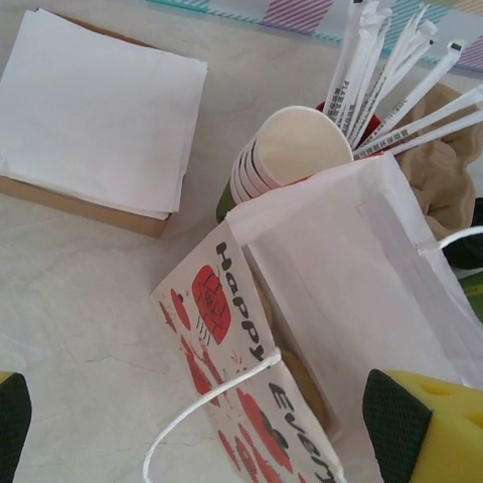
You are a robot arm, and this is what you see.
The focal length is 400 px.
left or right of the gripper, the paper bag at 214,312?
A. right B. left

A

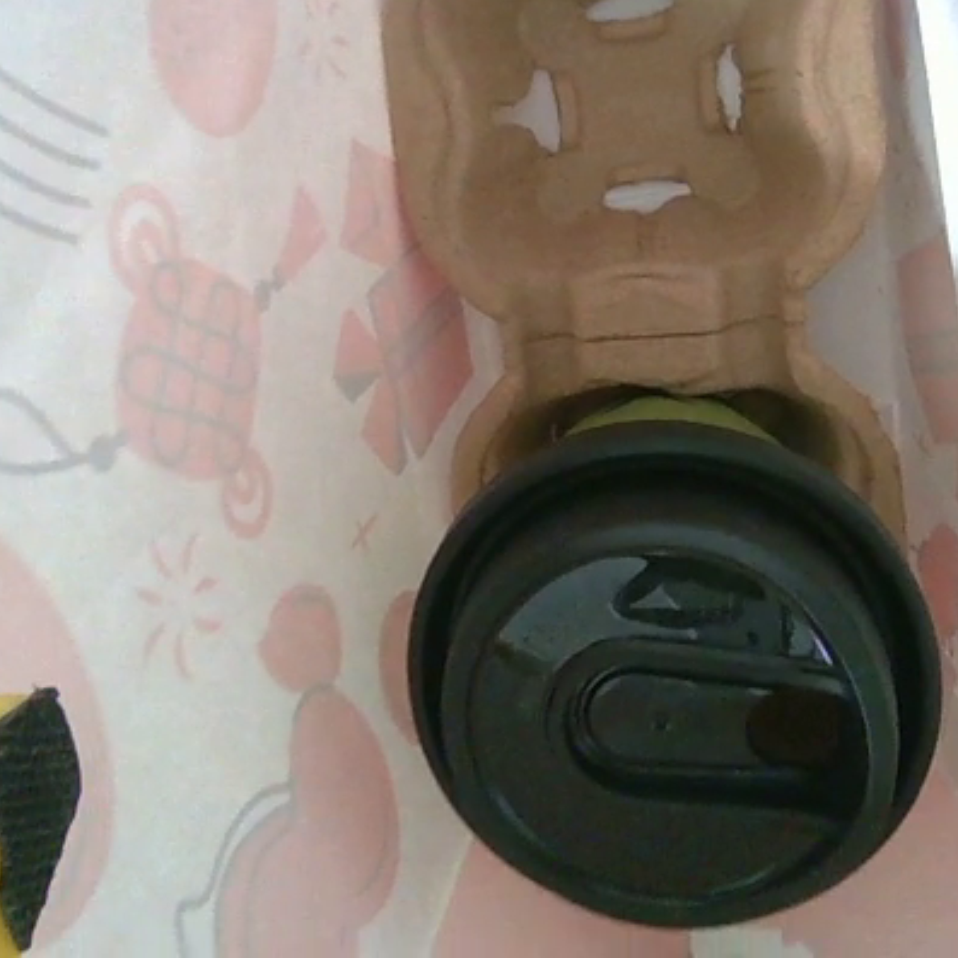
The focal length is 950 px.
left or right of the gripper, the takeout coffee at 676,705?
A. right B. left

A

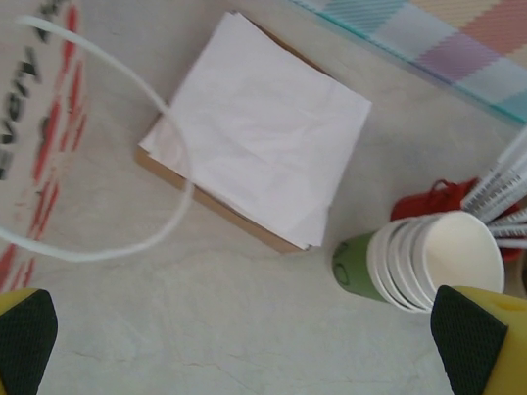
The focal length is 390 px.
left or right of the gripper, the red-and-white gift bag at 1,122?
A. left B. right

A

